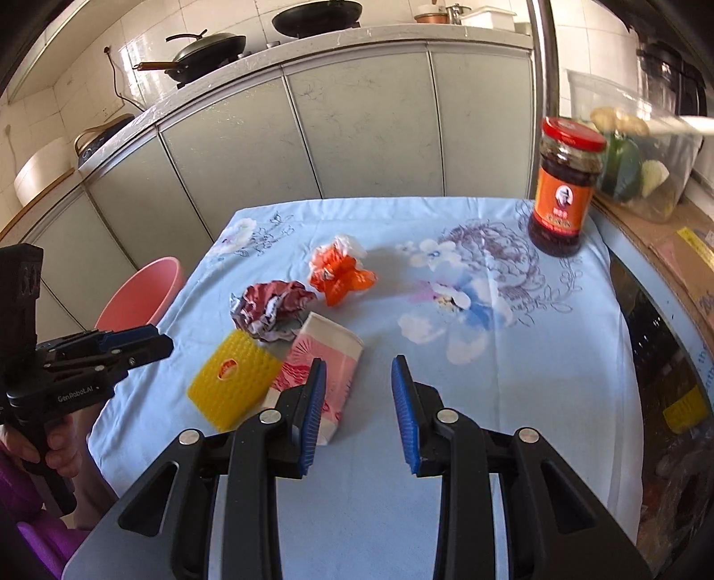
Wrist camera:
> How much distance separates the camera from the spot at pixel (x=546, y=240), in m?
0.232 metres.
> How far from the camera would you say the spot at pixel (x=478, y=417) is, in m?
0.161 metres, roughly.
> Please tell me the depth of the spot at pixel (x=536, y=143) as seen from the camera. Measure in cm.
Its depth is about 72.1 centimetres.
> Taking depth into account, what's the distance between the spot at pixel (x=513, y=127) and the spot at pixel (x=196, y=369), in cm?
Around 103.9 centimetres, point to point.
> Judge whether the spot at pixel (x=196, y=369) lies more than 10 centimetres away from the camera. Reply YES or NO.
YES
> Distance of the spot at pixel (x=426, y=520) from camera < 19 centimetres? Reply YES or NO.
YES
